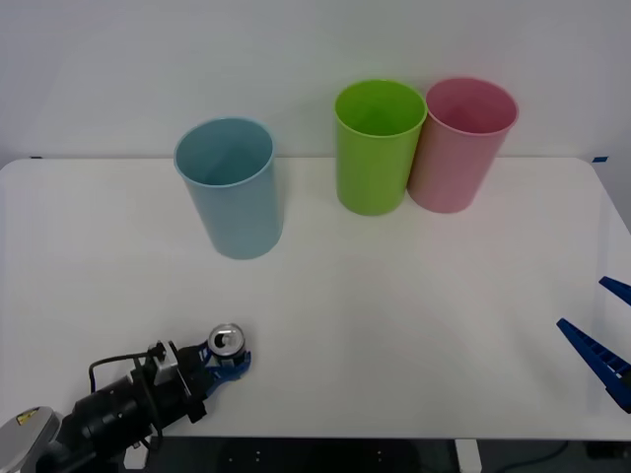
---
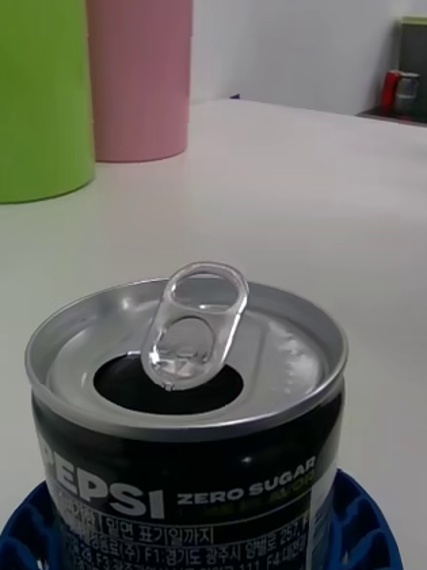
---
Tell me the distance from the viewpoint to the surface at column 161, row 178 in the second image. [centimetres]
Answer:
51.6 centimeters.
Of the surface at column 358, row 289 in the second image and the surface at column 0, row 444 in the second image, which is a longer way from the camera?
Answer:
The surface at column 358, row 289 in the second image.
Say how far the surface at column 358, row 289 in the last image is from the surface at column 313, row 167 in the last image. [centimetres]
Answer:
27.0 centimeters.
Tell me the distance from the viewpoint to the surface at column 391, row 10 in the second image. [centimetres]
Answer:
137.4 centimeters.
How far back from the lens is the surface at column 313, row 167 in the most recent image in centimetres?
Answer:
56.6 centimeters.
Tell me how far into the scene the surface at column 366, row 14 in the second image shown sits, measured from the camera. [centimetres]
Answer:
126.4 centimeters.
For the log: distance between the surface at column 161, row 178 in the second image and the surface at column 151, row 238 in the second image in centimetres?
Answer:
14.3 centimeters.
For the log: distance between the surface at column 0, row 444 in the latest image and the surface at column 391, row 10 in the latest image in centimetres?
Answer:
149.3 centimeters.
